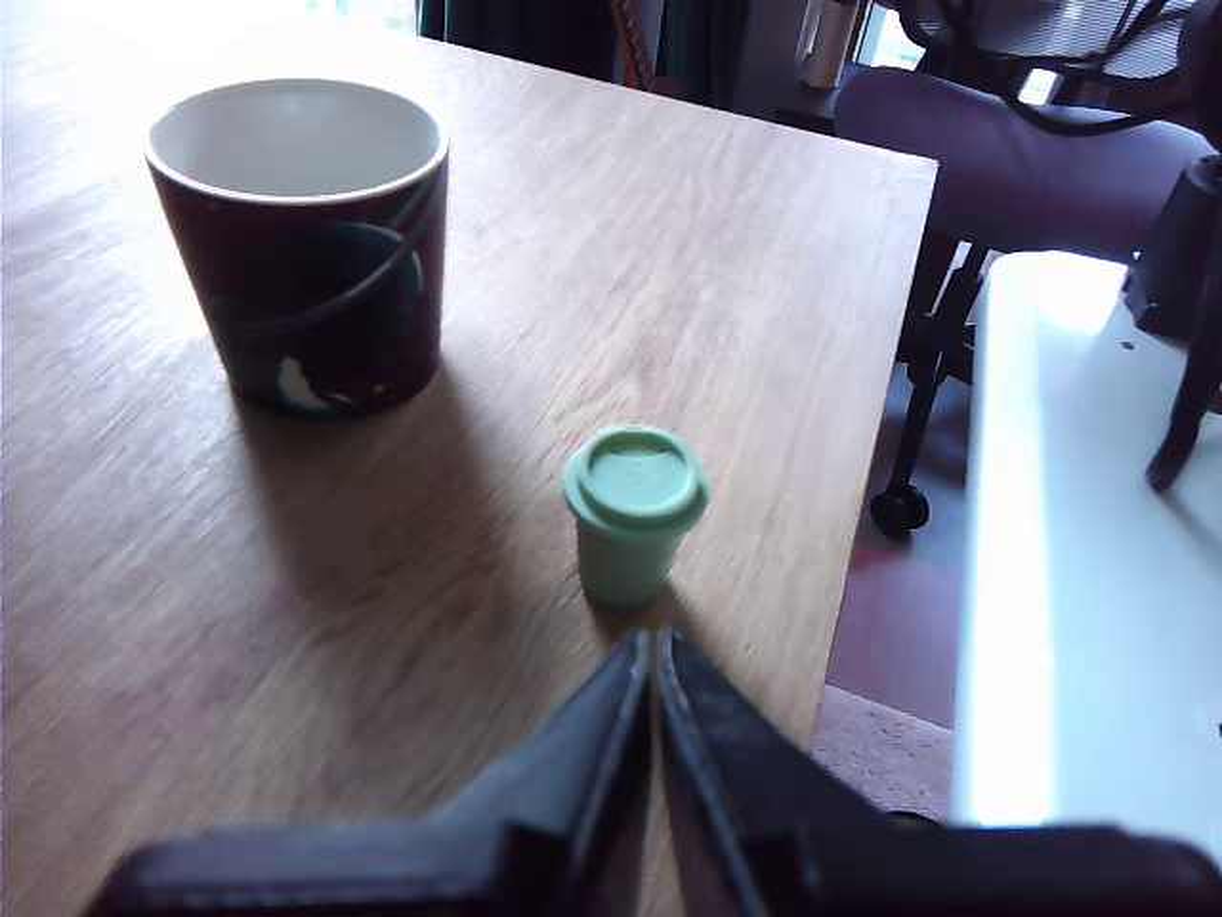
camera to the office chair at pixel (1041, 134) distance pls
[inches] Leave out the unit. 47.8
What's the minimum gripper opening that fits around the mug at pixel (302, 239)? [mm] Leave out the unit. 72
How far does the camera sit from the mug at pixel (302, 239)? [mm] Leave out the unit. 227
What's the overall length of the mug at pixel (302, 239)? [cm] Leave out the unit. 10.5
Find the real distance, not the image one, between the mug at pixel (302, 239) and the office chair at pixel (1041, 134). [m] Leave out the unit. 1.262
